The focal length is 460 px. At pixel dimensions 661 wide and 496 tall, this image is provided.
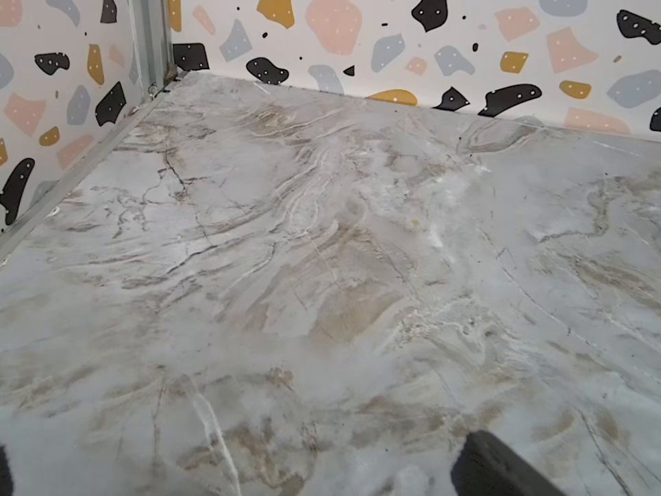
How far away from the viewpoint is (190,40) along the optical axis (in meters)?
0.500

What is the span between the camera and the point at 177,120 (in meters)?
0.403

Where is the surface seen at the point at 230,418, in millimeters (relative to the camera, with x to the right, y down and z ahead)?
(-48, 73, 216)

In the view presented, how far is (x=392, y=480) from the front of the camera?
0.212m

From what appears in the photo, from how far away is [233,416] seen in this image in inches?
8.55

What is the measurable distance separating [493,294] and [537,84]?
275 millimetres

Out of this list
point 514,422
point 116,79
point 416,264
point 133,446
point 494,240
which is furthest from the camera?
point 116,79

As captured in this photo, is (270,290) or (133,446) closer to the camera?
(133,446)

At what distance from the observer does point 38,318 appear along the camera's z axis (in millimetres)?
234

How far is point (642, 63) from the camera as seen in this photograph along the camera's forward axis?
1.522 feet

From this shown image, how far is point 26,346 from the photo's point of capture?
222mm

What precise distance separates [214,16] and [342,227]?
1.009 ft

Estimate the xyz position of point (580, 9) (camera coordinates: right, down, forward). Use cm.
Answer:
(21.3, -19.8, 44.2)

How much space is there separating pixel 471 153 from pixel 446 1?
14.7cm

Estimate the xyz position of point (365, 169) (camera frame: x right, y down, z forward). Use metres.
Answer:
(0.024, -0.060, 0.378)

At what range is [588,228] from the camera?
356 millimetres

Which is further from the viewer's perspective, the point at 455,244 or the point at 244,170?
the point at 244,170

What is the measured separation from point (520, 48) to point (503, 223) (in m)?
0.209

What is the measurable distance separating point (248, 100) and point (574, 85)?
310 millimetres

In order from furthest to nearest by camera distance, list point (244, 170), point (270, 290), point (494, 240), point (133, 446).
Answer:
point (244, 170)
point (494, 240)
point (270, 290)
point (133, 446)

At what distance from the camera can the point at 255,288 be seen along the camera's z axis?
0.897 feet

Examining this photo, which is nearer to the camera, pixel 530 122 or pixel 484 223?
pixel 484 223

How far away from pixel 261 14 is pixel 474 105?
0.240 meters
